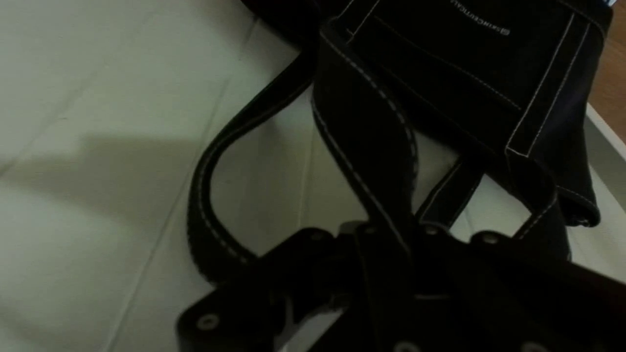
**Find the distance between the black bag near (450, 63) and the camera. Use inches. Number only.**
16.9

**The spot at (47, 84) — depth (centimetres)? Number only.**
23.5

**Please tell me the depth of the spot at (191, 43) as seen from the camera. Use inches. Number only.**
13.1

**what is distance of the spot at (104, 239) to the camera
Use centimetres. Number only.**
18.9

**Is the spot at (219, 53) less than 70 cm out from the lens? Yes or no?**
Yes

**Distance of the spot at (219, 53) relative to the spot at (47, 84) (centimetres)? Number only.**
14.9

